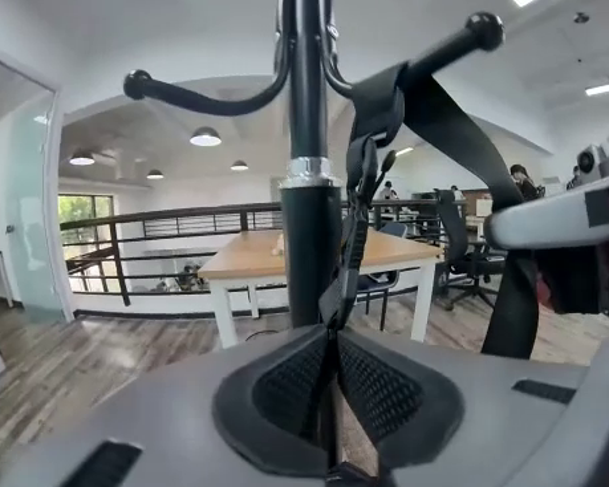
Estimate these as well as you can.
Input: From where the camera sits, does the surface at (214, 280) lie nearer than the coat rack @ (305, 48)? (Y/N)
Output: N
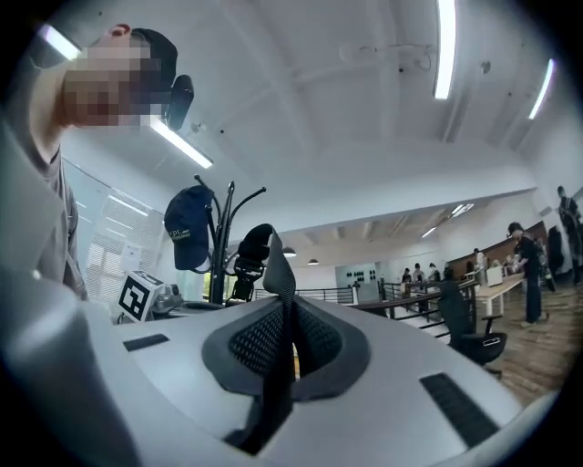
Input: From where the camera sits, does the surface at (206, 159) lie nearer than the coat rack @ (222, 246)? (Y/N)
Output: N
